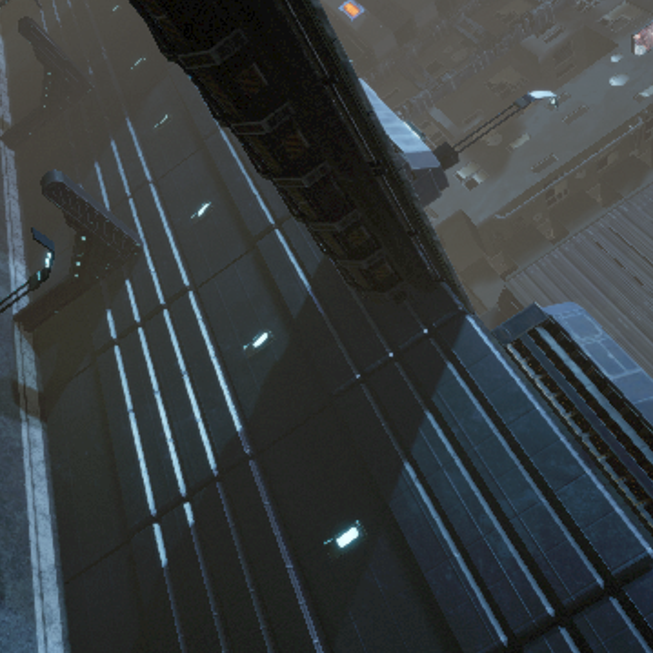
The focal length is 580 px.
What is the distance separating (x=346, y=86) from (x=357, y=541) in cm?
858

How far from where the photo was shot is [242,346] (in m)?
15.7

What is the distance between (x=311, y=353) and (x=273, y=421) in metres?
1.87

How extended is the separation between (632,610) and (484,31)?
32346 mm

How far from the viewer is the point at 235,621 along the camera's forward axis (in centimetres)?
1201

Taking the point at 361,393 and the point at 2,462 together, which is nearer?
the point at 361,393

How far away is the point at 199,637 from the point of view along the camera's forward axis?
12203 millimetres

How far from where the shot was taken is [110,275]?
63.9 ft

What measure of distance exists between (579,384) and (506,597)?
4.38 meters

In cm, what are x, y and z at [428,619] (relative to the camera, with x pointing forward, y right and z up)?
(1060, 186, -532)

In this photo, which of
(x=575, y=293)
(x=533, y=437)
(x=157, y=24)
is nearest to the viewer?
(x=157, y=24)

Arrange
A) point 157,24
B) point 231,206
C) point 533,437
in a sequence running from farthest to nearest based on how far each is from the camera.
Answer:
point 231,206
point 533,437
point 157,24

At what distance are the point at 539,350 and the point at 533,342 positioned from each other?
208 mm

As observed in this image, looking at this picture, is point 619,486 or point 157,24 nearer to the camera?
point 157,24

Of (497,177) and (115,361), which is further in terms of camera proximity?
(497,177)

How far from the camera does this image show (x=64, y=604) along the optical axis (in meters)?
14.4

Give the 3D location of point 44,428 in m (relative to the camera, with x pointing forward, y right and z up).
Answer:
(17.65, -8.41, -3.04)

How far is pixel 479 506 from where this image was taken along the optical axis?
10.9 metres

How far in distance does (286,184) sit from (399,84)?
99.2ft

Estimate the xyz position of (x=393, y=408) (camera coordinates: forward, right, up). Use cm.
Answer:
(1261, 147, -177)

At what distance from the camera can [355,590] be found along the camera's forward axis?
11.4 meters

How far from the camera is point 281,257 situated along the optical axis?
16.3 meters

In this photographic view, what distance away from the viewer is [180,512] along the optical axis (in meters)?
13.8
